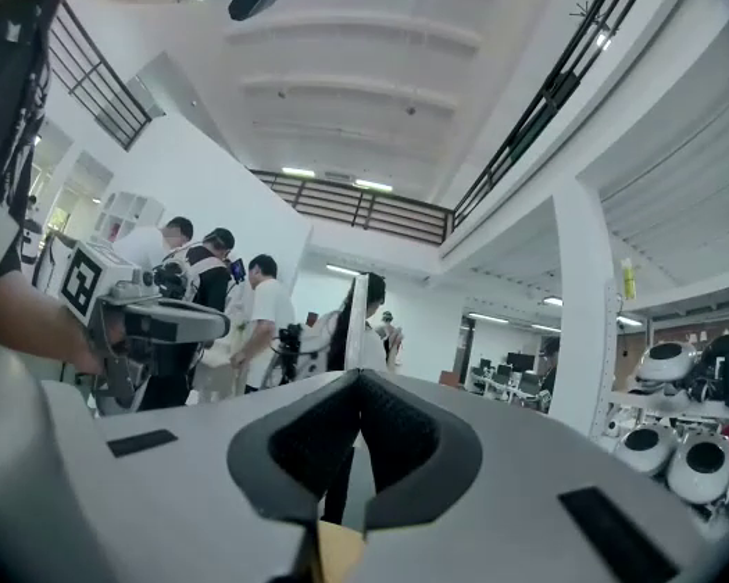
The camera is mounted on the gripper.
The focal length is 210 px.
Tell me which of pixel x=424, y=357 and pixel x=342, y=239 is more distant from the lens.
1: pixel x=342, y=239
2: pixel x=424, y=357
2
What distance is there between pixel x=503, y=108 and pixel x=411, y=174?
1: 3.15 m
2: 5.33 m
1
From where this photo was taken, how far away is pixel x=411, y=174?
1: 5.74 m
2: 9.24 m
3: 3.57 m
1
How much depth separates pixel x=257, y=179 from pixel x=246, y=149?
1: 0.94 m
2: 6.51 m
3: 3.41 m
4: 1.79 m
3
